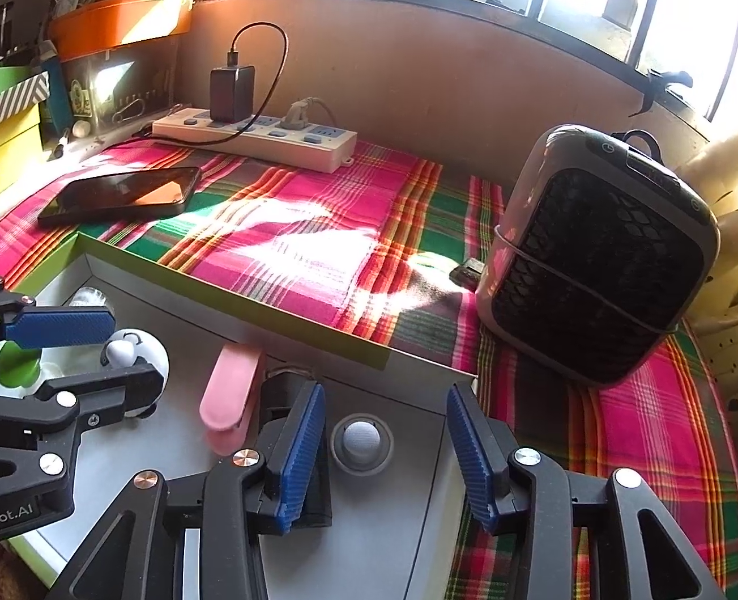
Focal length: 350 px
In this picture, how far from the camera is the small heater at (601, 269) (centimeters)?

Maybe 14.1 cm.

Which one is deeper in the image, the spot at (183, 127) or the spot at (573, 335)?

The spot at (183, 127), it's more distant.

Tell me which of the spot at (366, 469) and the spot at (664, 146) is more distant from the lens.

The spot at (664, 146) is more distant.

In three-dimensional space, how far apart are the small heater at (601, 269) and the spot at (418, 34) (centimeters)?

Somewhere around 37.7 cm.

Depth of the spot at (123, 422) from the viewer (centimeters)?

12.5 cm, roughly.

